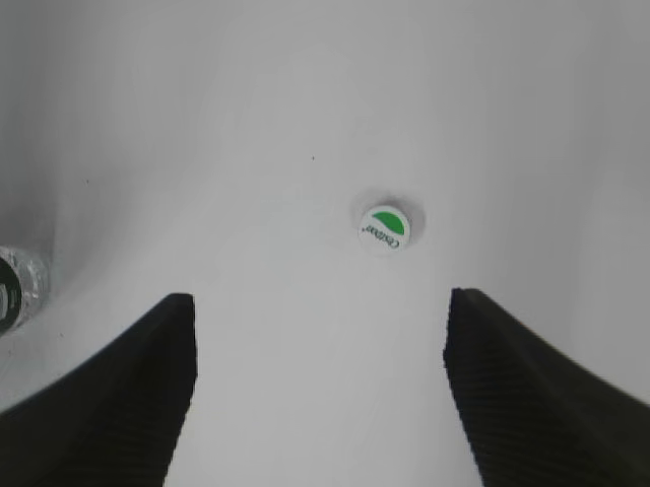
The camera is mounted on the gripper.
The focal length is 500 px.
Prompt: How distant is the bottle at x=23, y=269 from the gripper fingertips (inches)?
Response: The gap between the jaw tips and the bottle at x=23, y=269 is about 11.2in.

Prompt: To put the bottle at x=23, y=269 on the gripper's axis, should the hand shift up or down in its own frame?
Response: To aim directly at the bottle at x=23, y=269, the end effector must shift, in its own frame, down.

